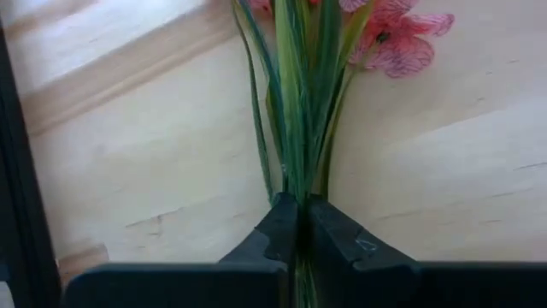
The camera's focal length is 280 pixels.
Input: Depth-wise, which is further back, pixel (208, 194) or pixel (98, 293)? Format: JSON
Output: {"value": "pixel (208, 194)"}
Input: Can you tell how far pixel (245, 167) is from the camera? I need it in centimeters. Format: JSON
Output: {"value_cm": 11.9}
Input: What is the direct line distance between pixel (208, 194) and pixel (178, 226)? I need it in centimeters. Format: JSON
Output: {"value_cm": 2.2}
